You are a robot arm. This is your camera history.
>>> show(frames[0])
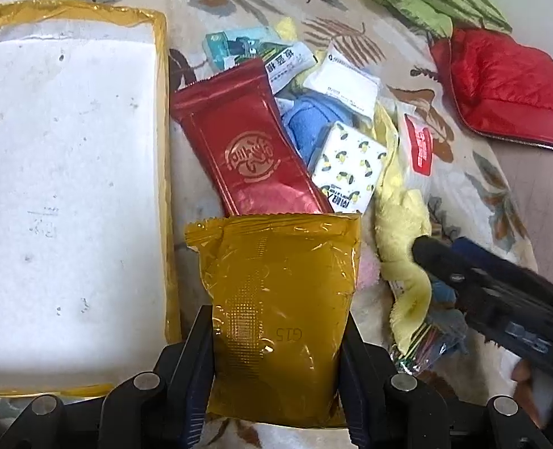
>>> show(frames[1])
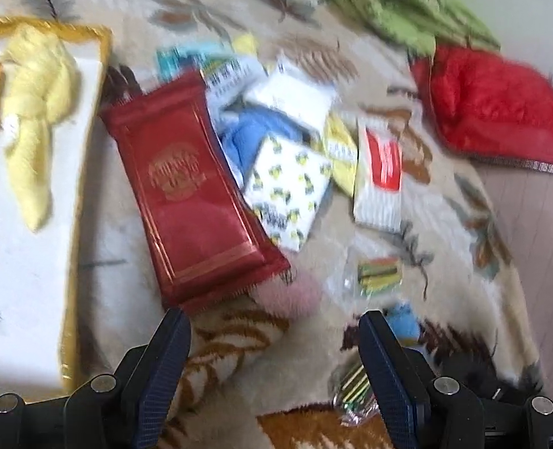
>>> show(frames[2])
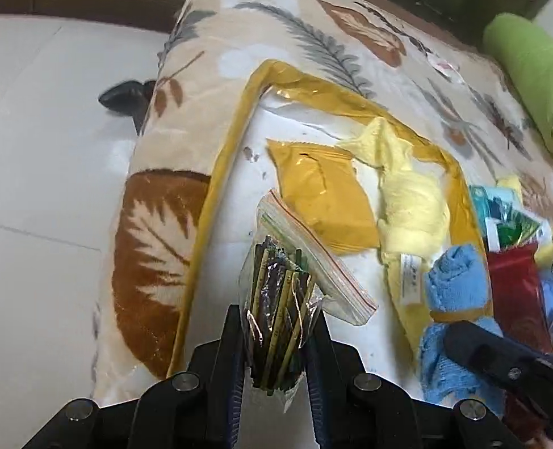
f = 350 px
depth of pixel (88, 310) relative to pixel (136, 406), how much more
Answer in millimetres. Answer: 451 mm
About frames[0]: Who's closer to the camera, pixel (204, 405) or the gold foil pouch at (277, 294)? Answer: pixel (204, 405)
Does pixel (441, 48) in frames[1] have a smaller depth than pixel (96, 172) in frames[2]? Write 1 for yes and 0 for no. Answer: 1
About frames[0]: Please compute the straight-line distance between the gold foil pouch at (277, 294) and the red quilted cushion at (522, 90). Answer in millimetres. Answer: 534 mm
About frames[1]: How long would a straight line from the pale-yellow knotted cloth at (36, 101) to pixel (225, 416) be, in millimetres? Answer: 245 mm
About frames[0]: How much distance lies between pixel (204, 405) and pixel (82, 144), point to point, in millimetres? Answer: 211 mm
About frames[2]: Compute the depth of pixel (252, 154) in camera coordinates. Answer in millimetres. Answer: 226 mm
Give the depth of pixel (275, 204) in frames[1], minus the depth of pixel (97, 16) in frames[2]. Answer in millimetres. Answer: -652 mm
